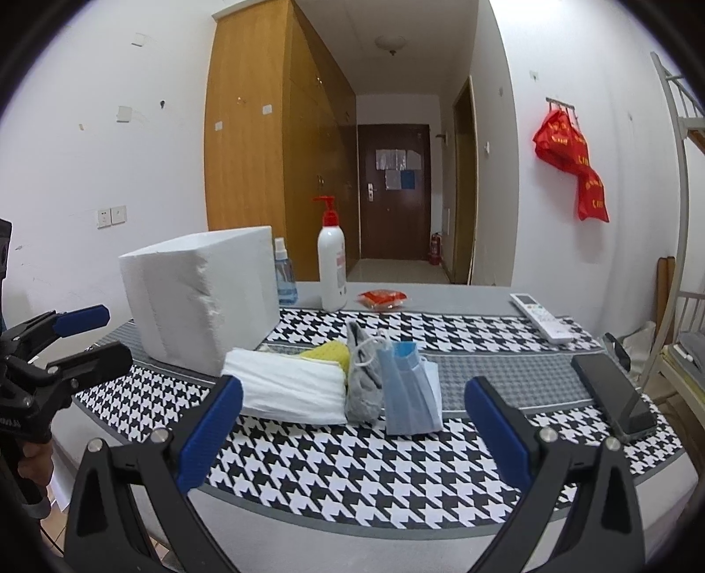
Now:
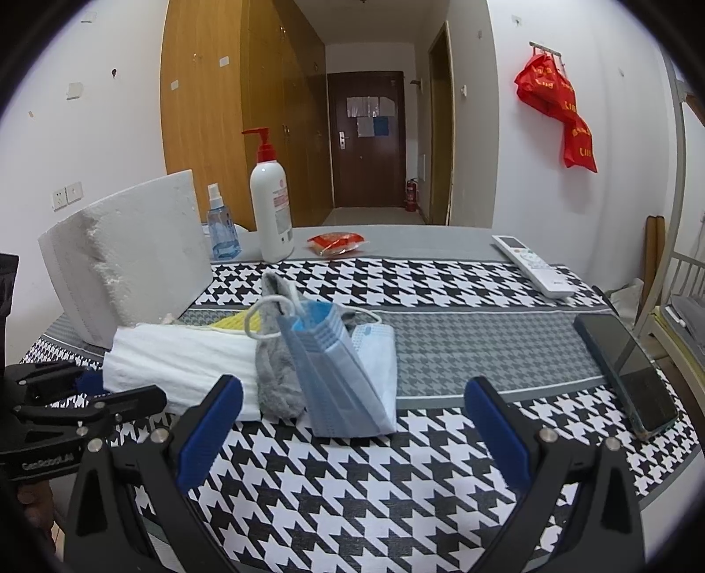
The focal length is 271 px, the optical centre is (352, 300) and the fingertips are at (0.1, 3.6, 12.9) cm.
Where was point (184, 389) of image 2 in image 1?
[294, 401]
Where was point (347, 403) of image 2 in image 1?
[418, 405]
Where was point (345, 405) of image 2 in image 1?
[417, 406]
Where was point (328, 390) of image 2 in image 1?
[407, 396]
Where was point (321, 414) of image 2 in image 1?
[395, 418]
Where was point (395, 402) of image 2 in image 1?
[441, 413]
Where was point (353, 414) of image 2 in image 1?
[420, 414]
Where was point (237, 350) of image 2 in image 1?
[327, 374]
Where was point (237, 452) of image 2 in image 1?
[329, 446]
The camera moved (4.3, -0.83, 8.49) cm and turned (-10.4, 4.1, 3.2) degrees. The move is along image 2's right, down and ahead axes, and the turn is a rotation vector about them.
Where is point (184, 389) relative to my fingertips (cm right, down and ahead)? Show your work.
Match in image 1: (294, 401)
Lens distortion: too large to triangulate
Estimated depth ≈ 14.2 cm
Right of the camera ≈ -10.7 cm
Down from the camera ≈ 5.7 cm
From the fingertips = (right, down, depth) − fingertips = (-10.7, 5.7, 14.2) − (0.1, 3.6, 12.9) = (-10.8, 2.1, 1.3) cm
Between the fingers? no
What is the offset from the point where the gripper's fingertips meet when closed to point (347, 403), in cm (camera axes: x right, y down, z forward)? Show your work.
Match in image 1: (418, 405)
Lens distortion: too large to triangulate
Estimated depth ≈ 12.8 cm
Right of the camera ≈ -0.2 cm
Down from the camera ≈ 5.1 cm
From the fingertips = (right, down, depth) − fingertips = (-0.2, 5.1, 12.8) − (0.1, 3.6, 12.9) = (-0.3, 1.5, -0.1) cm
Between the fingers? maybe
